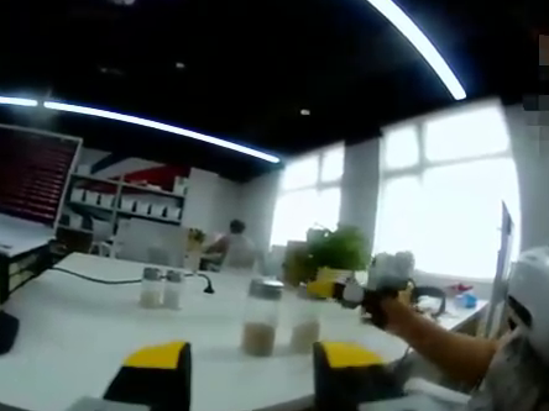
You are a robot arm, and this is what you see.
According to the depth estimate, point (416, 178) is 9 ft from the camera.
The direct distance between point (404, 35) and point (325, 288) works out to 7 ft.
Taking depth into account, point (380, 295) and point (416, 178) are 9 ft apart.
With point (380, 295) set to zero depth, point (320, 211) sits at 12 ft.
